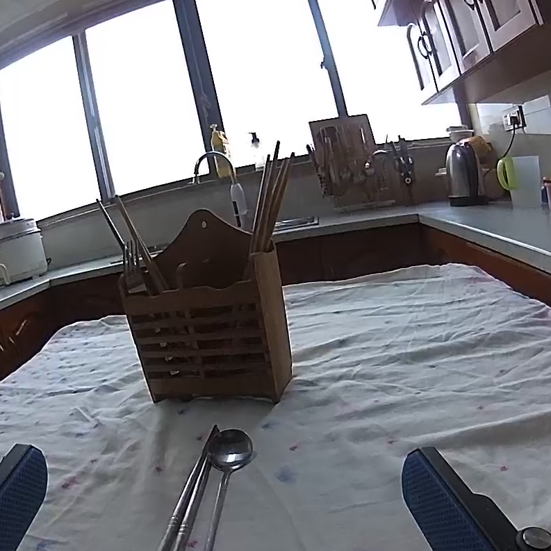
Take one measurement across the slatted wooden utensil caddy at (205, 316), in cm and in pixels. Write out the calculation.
Physical size ≈ 19.0 cm
Edge pixels: (190, 217), (217, 396)
Apparent size = √((217 - 190)² + (396 - 217)²) = 181 px
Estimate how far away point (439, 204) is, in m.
1.45
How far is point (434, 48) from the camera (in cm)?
129.7
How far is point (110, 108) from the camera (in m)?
2.14
